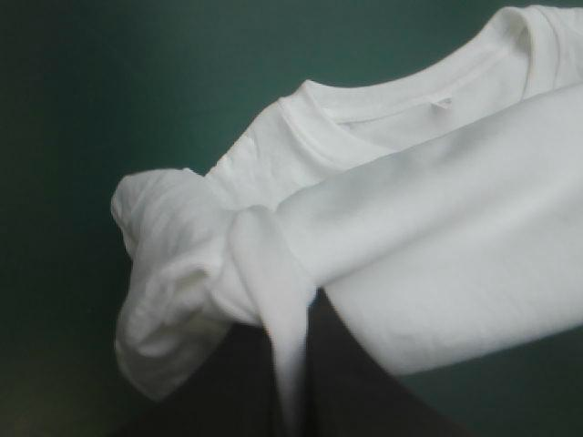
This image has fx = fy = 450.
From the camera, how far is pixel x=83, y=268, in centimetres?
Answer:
26.8 centimetres
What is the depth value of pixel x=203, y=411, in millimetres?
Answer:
64 millimetres
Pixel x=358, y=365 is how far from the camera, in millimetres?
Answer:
78 millimetres
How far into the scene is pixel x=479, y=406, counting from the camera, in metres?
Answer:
0.258 metres
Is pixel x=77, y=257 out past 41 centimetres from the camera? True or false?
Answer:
false
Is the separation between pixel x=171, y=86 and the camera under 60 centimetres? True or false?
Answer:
true
